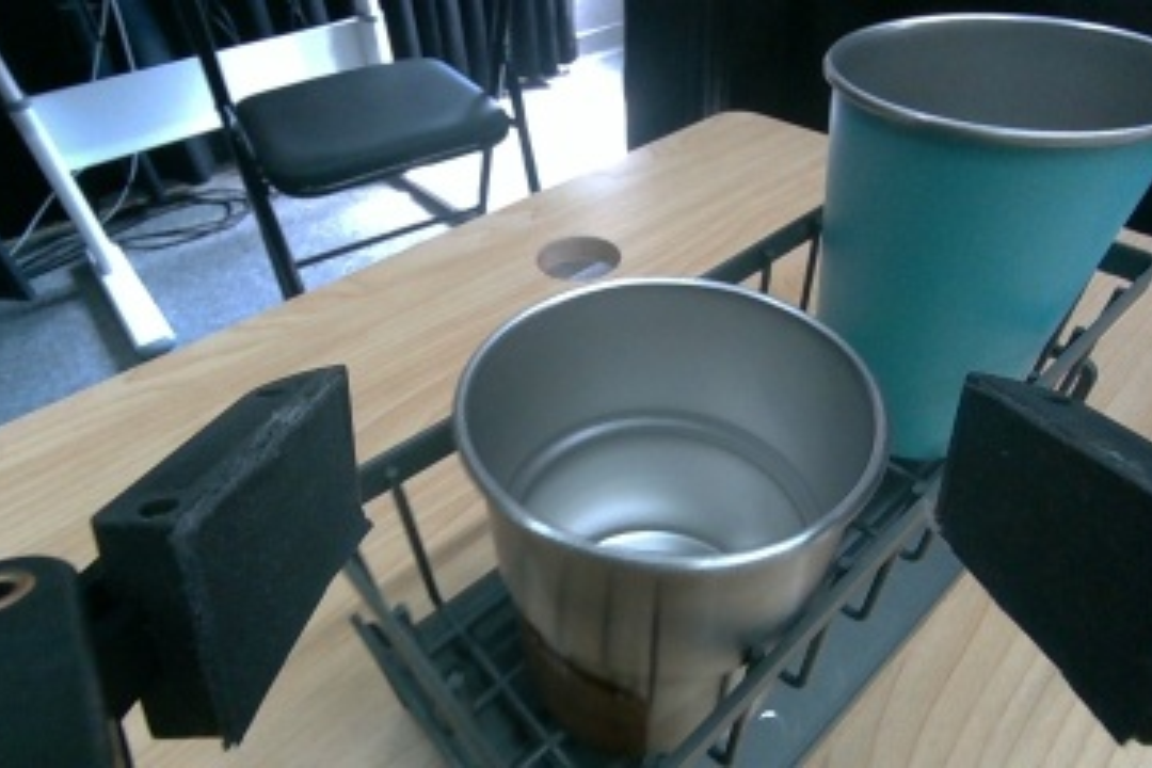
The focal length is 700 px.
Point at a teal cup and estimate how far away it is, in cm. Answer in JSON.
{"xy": [961, 276], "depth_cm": 17.0}
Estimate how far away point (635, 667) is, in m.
0.127
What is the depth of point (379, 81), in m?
1.174
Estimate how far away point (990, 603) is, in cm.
23.4
